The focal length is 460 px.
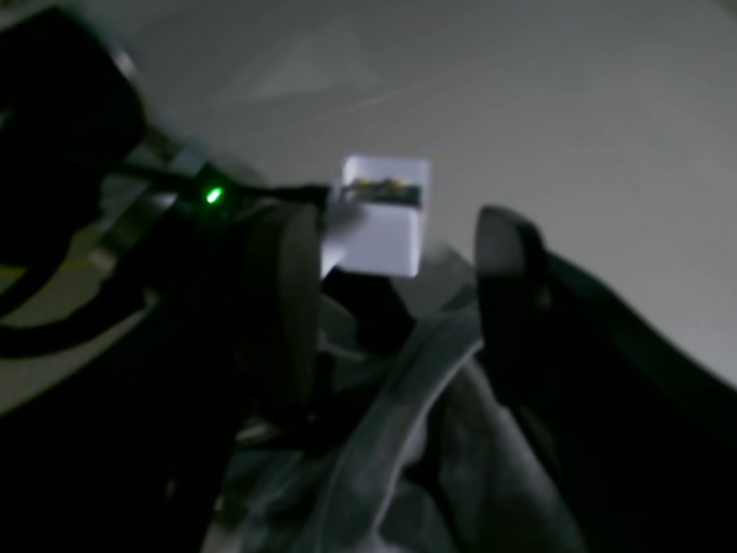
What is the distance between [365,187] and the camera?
0.144 metres

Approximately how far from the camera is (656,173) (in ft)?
1.069

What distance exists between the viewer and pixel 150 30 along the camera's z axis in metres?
0.382

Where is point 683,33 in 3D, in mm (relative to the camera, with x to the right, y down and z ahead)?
(273, -211, 381)

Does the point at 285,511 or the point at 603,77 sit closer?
the point at 285,511

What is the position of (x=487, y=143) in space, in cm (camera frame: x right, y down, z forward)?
(8.9, -9.9, 33.9)

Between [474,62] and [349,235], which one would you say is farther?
[474,62]

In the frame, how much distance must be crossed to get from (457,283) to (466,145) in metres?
0.111

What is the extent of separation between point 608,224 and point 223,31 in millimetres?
335

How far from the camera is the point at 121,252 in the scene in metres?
0.156

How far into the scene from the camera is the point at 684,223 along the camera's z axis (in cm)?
30.9

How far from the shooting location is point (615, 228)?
12.16 inches

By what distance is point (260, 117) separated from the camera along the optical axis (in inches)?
13.73

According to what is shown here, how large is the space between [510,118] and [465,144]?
0.146ft

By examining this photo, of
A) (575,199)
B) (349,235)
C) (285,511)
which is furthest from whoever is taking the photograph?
(575,199)

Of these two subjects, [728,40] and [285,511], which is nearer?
[285,511]

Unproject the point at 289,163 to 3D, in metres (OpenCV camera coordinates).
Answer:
(-0.056, -0.081, 0.334)

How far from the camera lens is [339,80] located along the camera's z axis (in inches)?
14.27

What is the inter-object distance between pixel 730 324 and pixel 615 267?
78 millimetres

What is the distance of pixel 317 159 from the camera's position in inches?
13.18

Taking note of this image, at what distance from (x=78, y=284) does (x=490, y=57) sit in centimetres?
33.9

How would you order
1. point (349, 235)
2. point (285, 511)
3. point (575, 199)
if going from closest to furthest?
point (349, 235) < point (285, 511) < point (575, 199)

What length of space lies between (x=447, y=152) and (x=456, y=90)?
60 mm
